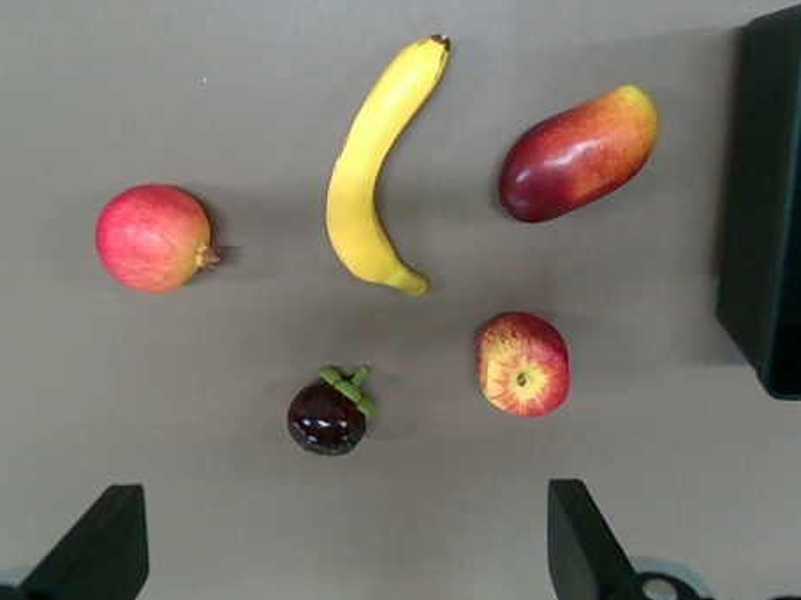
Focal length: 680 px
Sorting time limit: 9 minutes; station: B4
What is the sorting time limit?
The sorting time limit is 9 minutes.
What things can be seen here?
Banana, mango, pomegranate, apple, mangosteen, black bin, gripper fingers
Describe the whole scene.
Five pieces of fruit, which may be real or fake, are spread out on a plain grey surface. Part of a black bin shows at the right edge, and two dark gripper fingers reach in from the bottom.
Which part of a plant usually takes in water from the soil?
The roots
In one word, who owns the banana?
Unknown
Guess how far the apple at column 525, row 365 is from the lens. Answer in millimetres.
484
